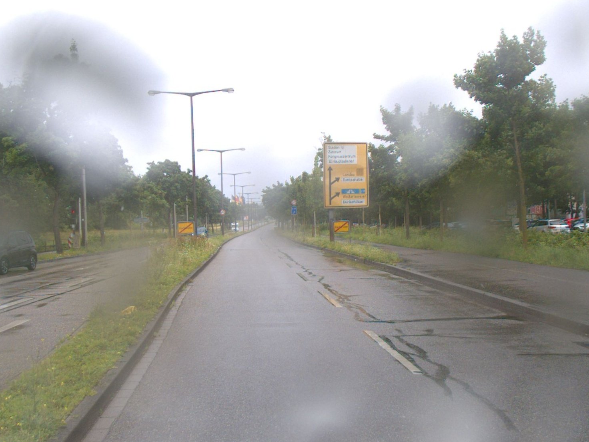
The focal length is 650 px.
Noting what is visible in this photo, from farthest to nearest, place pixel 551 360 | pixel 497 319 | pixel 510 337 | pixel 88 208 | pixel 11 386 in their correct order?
pixel 88 208 → pixel 497 319 → pixel 510 337 → pixel 551 360 → pixel 11 386

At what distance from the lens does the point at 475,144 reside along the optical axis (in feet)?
84.4

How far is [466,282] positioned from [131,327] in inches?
384

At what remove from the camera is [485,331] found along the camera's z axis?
9.45 m

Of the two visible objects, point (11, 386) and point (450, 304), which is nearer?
point (11, 386)

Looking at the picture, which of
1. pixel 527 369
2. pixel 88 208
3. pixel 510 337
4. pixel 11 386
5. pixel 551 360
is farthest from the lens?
pixel 88 208

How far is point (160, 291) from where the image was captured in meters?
12.9

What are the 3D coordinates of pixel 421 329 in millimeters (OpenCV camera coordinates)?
(1863, 1514, 9536)

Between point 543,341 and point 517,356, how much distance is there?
1.13 meters

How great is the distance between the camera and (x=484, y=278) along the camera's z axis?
1620cm

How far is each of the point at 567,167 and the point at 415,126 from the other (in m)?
8.16

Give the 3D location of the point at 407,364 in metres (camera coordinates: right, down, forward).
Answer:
(1.25, 1.51, 7.17)

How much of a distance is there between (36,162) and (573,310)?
36408mm

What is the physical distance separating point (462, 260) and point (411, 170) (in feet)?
46.6

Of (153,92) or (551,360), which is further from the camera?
(153,92)

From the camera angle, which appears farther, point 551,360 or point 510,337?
point 510,337

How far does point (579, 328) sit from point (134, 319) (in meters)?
6.57

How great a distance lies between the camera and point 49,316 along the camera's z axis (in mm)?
10964

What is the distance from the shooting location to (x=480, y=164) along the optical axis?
24.4m

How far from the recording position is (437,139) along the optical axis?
35.9 m

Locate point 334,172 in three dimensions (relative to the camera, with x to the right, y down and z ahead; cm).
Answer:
(270, -315, 4406)

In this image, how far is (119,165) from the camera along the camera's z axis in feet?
178

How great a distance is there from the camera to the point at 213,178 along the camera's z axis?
121 feet
